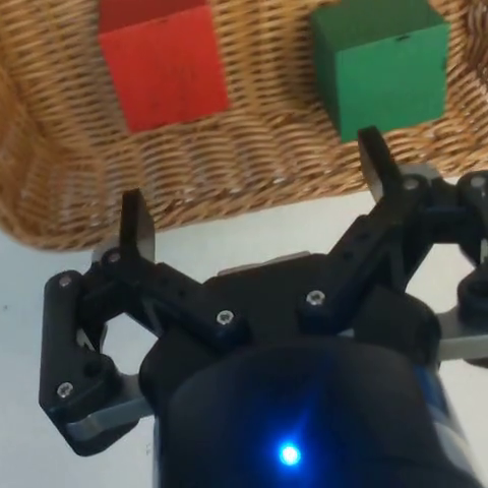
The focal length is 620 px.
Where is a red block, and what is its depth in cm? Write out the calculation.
Location: (161, 63)
Endpoints: (108, 68), (218, 46)
Apparent size = √((218 − 108)² + (68 − 46)²) = 112 px
Real size ≈ 4.9 cm
Depth = focal length × real size / apparent size = 620 × 4.9 / 112 = 27.1 cm
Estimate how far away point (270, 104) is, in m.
0.348
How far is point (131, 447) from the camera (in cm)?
58.8
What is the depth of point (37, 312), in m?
0.465
